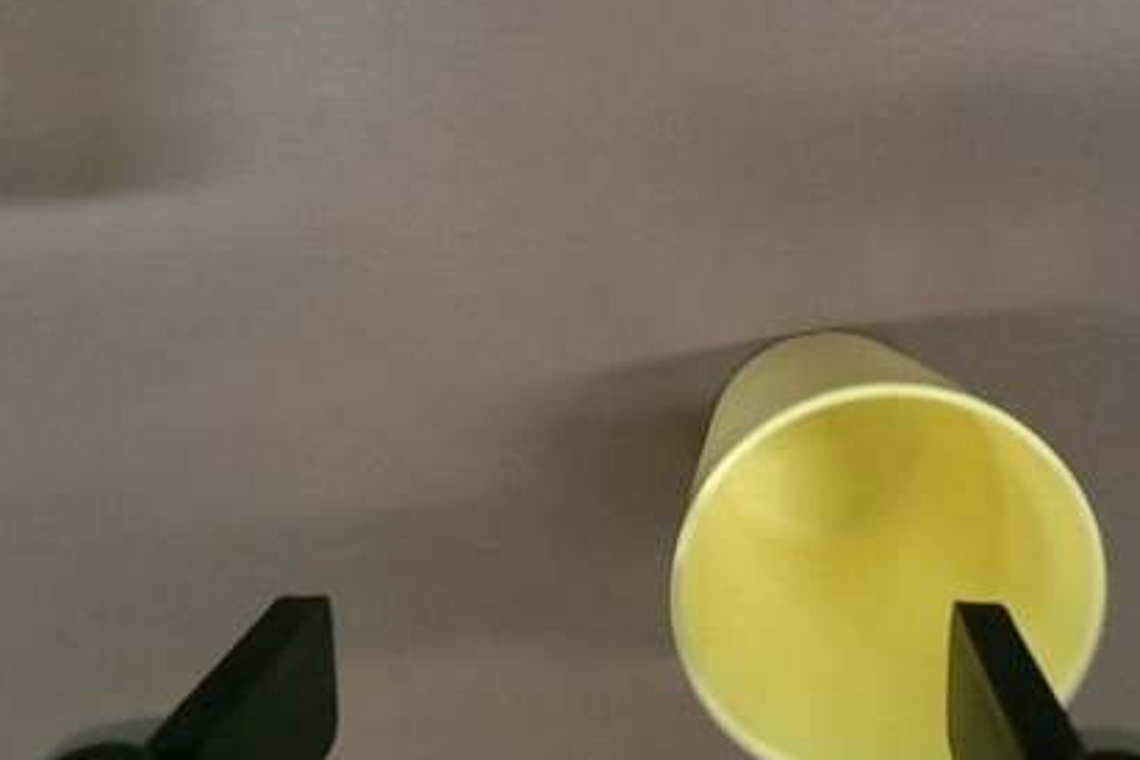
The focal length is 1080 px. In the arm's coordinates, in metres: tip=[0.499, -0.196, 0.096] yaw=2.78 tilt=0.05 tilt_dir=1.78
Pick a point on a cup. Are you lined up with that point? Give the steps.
Cup: pixel (869, 497)
Where the gripper would land: (653, 460)
Offset right in the image ≈ 0.053 m
Offset up in the image ≈ -0.011 m
Image right, in the arm's axes = (cos(yaw), sin(yaw)) = (cos(2.78), sin(2.78)) = (-0.935, 0.354)
Image up, in the arm's axes = (-sin(yaw), cos(yaw)) = (-0.354, -0.935)
Move = offset right × image right + offset up × image up = 0.053 × (-0.935, 0.354) + (-0.011) × (-0.354, -0.935) = (-0.046, 0.029) m
Target = tip + move = (0.499, -0.196) + (-0.046, 0.029) = (0.453, -0.167) m
Length of the move = √((-0.046)² + 0.029²) = 0.054 m
Lined up (within 0.02 m)? 0.054 ≥ 0.02, so no
